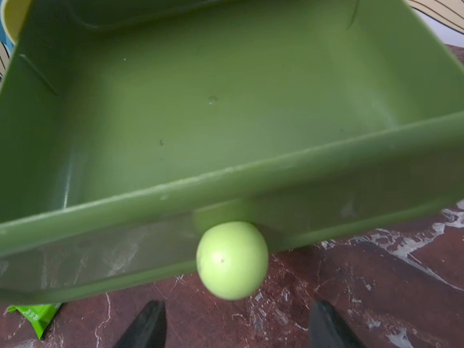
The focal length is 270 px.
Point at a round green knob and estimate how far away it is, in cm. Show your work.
Location: (243, 255)
Edge pixels: (196, 260), (268, 260)
Apparent span = 268 - 196 = 72 px
True span ≈ 2.3 cm
Distance from the camera = focal length * true span / apparent span = 270 * 2.3 / 72 = 8.6 cm
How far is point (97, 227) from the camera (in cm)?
7.4
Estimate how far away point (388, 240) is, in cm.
25.3
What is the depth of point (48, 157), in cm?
14.1
